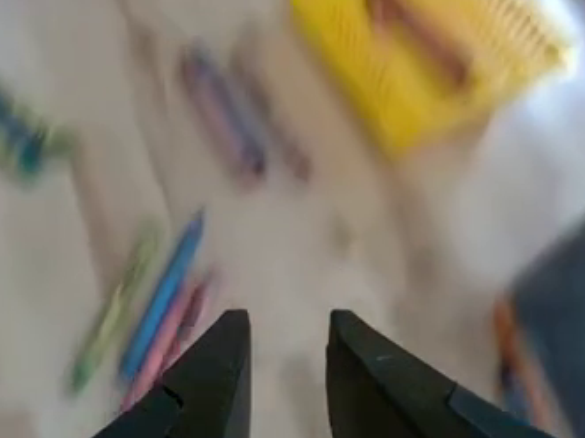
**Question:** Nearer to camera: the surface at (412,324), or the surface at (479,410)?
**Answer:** The surface at (479,410)

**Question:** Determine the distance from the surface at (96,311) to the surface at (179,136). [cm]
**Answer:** 10.9 cm

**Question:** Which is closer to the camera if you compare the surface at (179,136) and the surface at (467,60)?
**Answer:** The surface at (179,136)

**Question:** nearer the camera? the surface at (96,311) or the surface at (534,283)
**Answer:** The surface at (96,311)

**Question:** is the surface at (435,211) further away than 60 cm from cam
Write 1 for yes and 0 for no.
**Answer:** 0

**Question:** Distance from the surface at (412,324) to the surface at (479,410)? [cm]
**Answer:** 23.7 cm

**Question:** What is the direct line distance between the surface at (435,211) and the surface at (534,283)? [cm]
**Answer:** 6.6 cm

